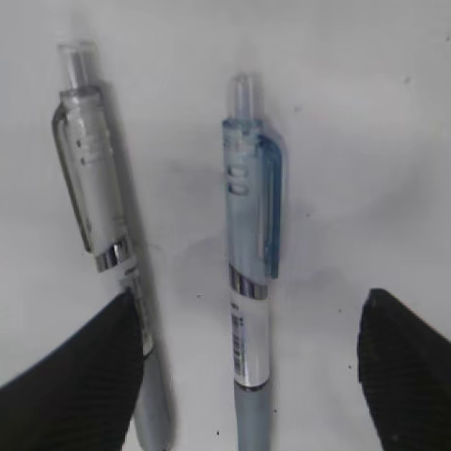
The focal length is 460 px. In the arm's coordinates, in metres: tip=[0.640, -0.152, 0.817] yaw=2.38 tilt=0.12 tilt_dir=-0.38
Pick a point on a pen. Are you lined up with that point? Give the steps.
Pen: pixel (253, 155)
Going straight down, the gripper lands at: (252, 272)
Gap right in the picture: about -0.001 m
Gap up in the picture: about 0.034 m
Picture right, in the arm's axes = (cos(yaw), sin(yaw)) = (cos(2.38), sin(2.38)) = (-0.724, 0.690)
Picture up, in the arm's axes = (-sin(yaw), cos(yaw)) = (-0.690, -0.724)
Move = gap right * picture right + gap up * picture up = -0.001 * (-0.724, 0.690) + 0.034 * (-0.690, -0.724) = (-0.023, -0.025) m
Target = tip + move = (0.640, -0.152) + (-0.023, -0.025) = (0.617, -0.177) m
Distance to move = sqrt((-0.023)^2 + (-0.025)^2) = 0.034 m
Lined up (within 0.02 m)? 0.034 >= 0.02, so no
